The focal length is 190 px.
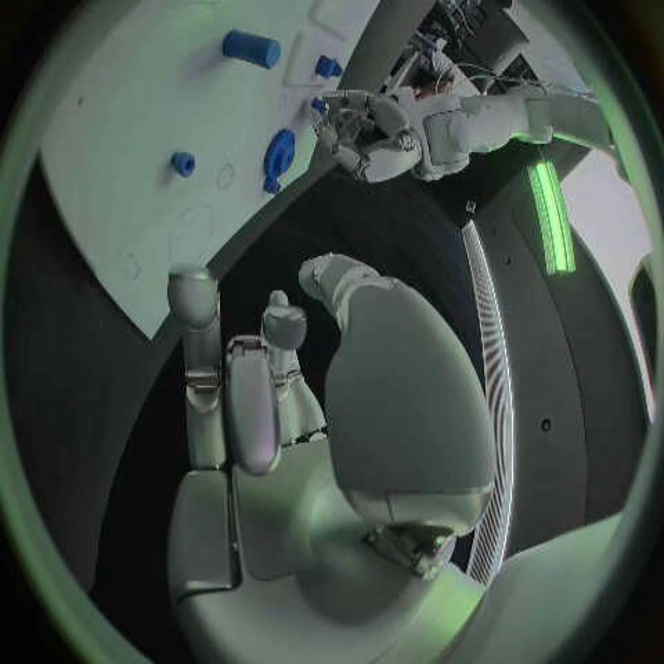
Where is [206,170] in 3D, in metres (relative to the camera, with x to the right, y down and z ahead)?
(-0.113, -0.120, 0.127)

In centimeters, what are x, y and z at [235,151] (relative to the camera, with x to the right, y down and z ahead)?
(-9.6, -15.1, 14.5)

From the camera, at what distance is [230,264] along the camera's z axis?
0.30m

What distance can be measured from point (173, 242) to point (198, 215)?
3.5cm

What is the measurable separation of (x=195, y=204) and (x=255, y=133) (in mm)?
92

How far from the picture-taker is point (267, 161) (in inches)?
7.84

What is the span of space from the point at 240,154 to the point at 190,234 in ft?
0.29

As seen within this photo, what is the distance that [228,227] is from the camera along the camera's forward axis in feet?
0.72

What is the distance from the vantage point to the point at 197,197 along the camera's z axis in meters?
0.14

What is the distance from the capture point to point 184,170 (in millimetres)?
83

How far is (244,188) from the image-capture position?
0.20 meters

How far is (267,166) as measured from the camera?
205mm

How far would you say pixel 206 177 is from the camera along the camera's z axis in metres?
0.13

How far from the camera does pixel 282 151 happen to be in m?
0.21

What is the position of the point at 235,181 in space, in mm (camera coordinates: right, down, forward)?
(-108, -142, 177)
